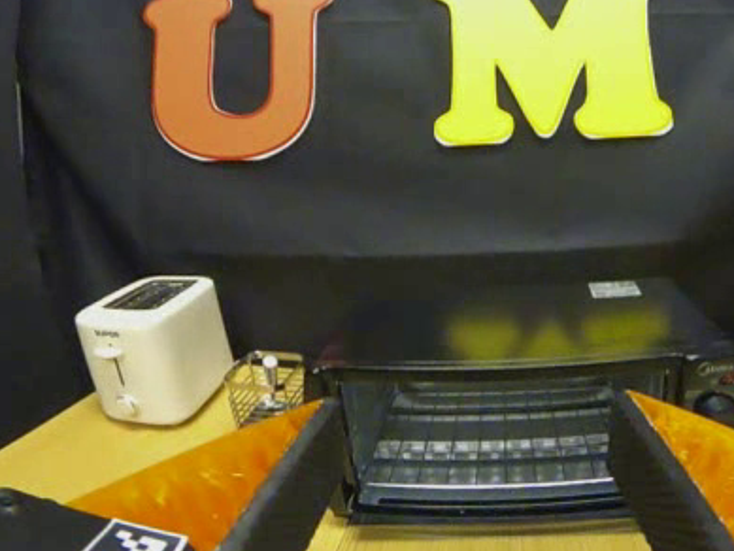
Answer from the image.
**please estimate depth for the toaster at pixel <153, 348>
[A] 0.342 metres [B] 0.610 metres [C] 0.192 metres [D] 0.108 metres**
B

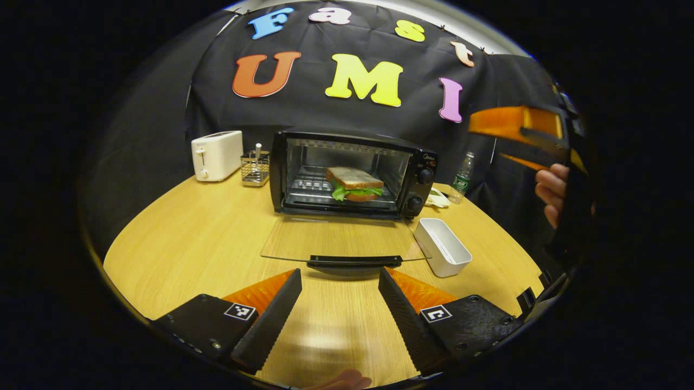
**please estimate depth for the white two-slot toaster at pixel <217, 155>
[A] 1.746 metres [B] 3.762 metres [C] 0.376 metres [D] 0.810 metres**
C

